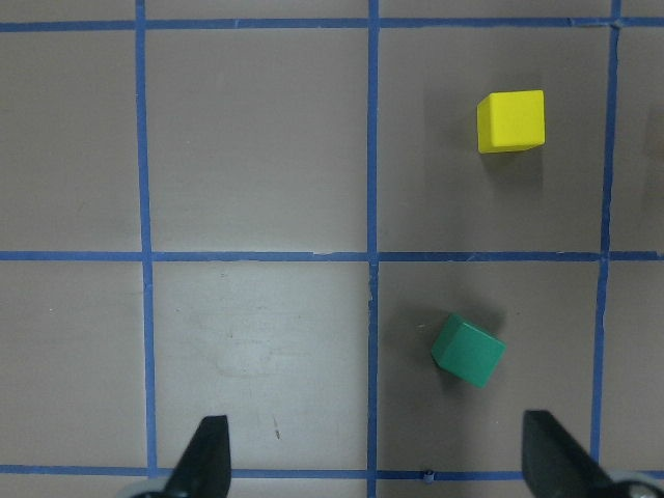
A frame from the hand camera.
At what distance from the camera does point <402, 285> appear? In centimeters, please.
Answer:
50.9 cm
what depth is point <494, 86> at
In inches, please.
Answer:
19.4 in
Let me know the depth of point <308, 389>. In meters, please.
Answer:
0.519 m
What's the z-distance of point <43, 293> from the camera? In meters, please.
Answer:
0.517 m
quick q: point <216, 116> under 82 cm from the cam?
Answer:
yep
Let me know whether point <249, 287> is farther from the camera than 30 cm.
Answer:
yep
